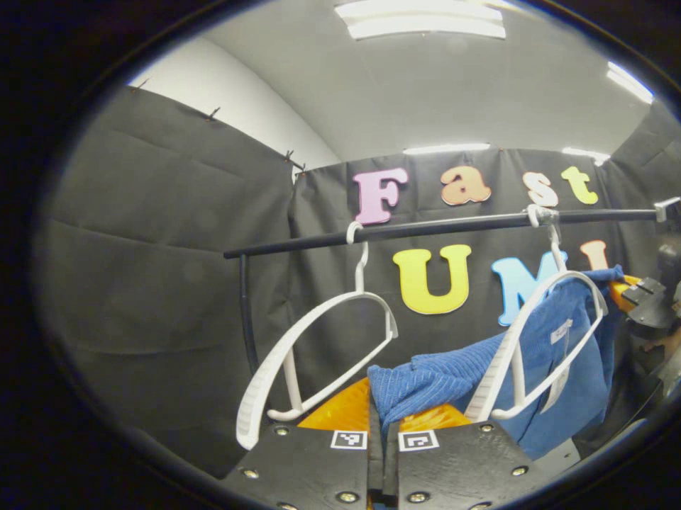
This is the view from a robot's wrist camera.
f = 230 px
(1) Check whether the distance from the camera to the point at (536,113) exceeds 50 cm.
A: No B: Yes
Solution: B
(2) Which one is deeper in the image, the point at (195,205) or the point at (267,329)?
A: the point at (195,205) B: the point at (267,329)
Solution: B
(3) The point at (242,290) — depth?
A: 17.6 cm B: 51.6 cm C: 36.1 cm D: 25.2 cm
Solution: C
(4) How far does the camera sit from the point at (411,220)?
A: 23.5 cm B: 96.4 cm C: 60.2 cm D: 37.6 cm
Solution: B
